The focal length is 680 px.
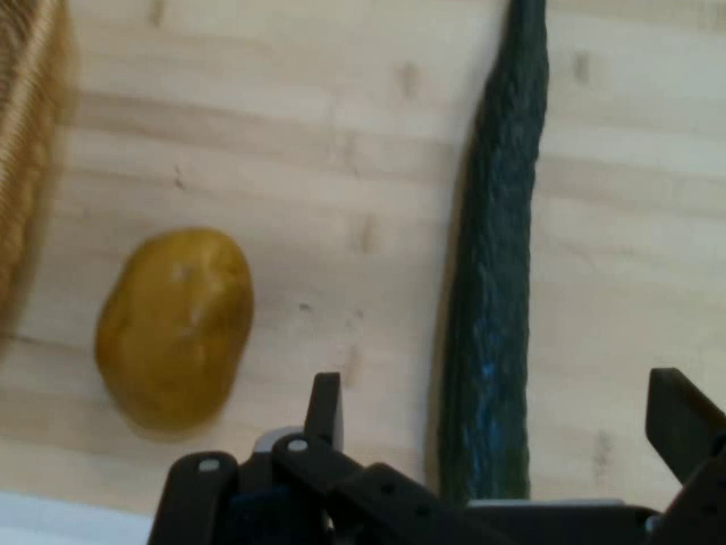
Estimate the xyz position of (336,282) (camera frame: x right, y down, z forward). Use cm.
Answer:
(-1.4, 0.5, 34.5)

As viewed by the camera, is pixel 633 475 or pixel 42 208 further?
pixel 42 208

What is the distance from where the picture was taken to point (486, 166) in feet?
1.116

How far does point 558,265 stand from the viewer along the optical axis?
1.138ft

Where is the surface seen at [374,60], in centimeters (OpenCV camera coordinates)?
(0.6, -12.0, 39.1)

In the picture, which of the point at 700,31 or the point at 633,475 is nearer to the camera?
the point at 633,475

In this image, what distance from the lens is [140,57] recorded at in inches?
15.47

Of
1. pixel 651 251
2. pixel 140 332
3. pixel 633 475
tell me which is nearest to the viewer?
pixel 140 332

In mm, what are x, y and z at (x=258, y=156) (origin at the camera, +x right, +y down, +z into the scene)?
(-57, -63, 371)

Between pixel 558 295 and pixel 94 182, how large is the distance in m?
0.247

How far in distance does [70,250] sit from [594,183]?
273 mm

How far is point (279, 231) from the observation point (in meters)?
0.355

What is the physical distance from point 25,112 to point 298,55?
0.501ft

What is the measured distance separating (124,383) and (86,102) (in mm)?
179

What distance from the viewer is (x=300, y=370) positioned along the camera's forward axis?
329mm

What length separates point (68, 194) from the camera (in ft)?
1.190

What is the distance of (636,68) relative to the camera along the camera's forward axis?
38.7cm

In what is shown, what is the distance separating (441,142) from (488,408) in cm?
15.2

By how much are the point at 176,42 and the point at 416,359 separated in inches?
9.00

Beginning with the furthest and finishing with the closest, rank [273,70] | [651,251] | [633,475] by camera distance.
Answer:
[273,70]
[651,251]
[633,475]

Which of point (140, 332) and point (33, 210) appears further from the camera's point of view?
point (33, 210)

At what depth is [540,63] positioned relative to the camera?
0.370 meters

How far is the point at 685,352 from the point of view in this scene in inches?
13.02
